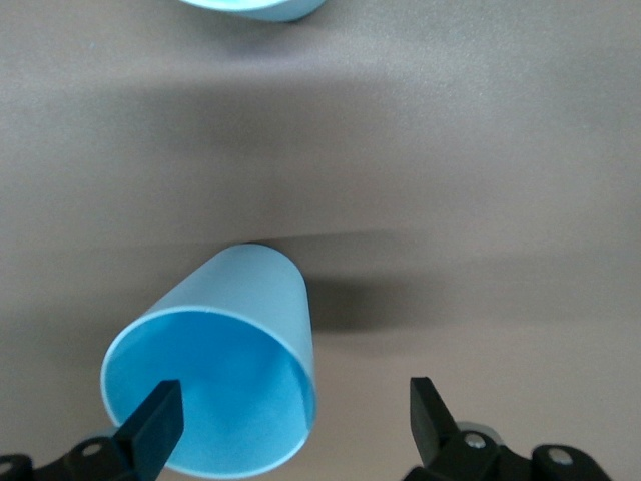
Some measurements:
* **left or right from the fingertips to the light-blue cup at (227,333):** left
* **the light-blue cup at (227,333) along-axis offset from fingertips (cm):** 5
